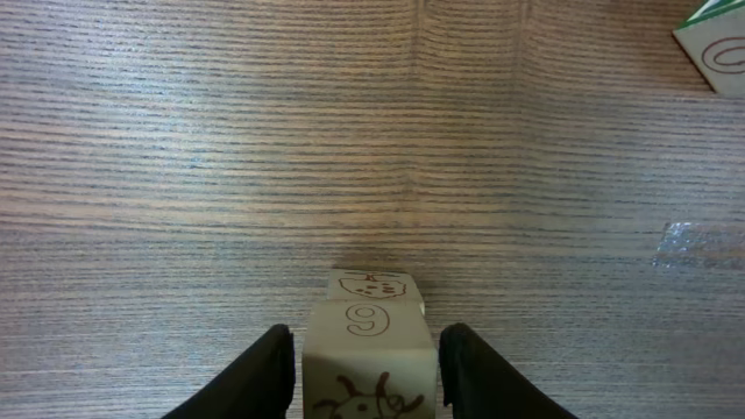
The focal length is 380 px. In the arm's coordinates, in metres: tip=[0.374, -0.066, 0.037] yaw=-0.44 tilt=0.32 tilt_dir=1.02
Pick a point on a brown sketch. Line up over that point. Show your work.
Brown sketch: pixel (368, 314)
Going straight down, the gripper lands at: (369, 344)
Gap right in the image ≈ -0.001 m
Gap up in the image ≈ 0.009 m
Image right, in the arm's axes = (cos(yaw), sin(yaw)) = (cos(-0.44), sin(-0.44)) = (0.905, -0.426)
Image up, in the arm's axes = (-sin(yaw), cos(yaw)) = (0.426, 0.905)
Move = gap right · image right + gap up · image up = -0.001 · (0.905, -0.426) + 0.009 · (0.426, 0.905) = (0.003, 0.009) m
Goal = tip + move = (0.374, -0.066) + (0.003, 0.009) = (0.377, -0.057) m
Distance to move = √(0.003² + 0.009²) = 0.009 m
Lined up before moving (within 0.02 m)? 0.009 < 0.02, so yes
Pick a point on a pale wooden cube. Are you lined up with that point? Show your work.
Pale wooden cube: pixel (368, 349)
Going straight down, the gripper lands at: (369, 344)
Gap right in the image ≈ -0.001 m
Gap up in the image ≈ 0.006 m
Image right, in the arm's axes = (cos(yaw), sin(yaw)) = (cos(-0.44), sin(-0.44)) = (0.905, -0.426)
Image up, in the arm's axes = (-sin(yaw), cos(yaw)) = (0.426, 0.905)
Move = gap right · image right + gap up · image up = -0.001 · (0.905, -0.426) + 0.006 · (0.426, 0.905) = (0.002, 0.006) m
Goal = tip + move = (0.374, -0.066) + (0.002, 0.006) = (0.376, -0.060) m
Distance to move = √(0.002² + 0.006²) = 0.006 m
Lined up (within 0.02 m)? 0.006 < 0.02, so yes
